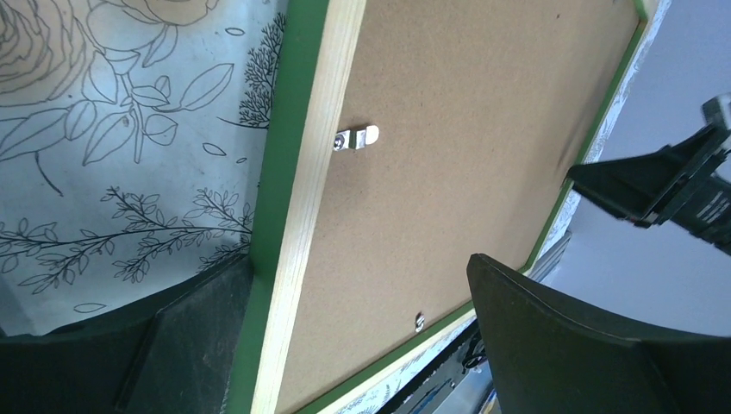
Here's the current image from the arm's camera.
Prompt: Report the depth value at the point at [434, 247]. Report lengths in inches.
Response: 10.7 inches

Prompt: camera distance: the point at [326, 276] less than the point at [143, 217]? Write 1 for yes and 0 for no.
Response: 0

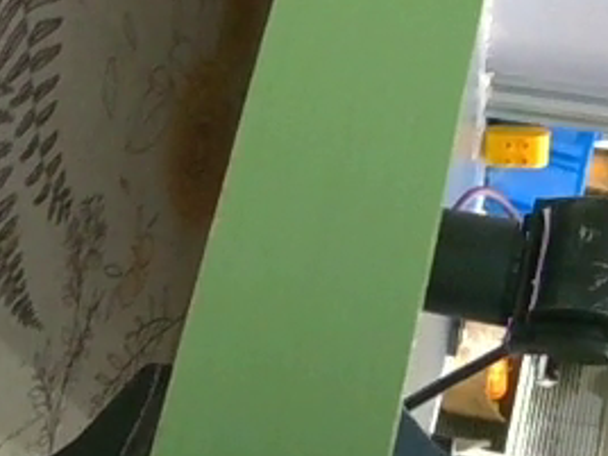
Prompt: Report the depth value at the point at [393, 277]. Report lengths in inches.
Response: 3.4 inches

Prompt: camera distance: the point at [12, 130] less than the point at [332, 427]? Write 1 for yes and 0 for no.
Response: 0

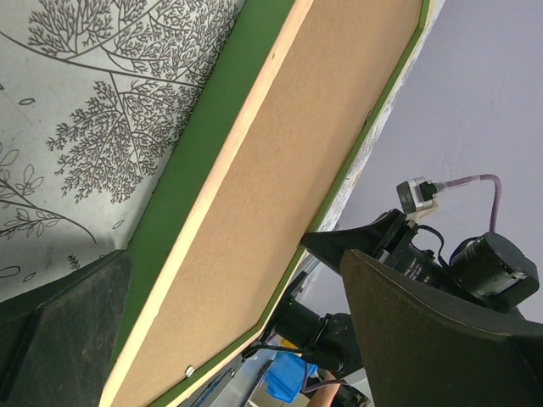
Prompt: Report the depth value at the point at [332, 58]. Report lengths in inches.
Response: 10.0 inches

Prompt: camera distance: the point at [129, 89] less than the point at [10, 131]? Write 1 for yes and 0 for no.
Response: 0

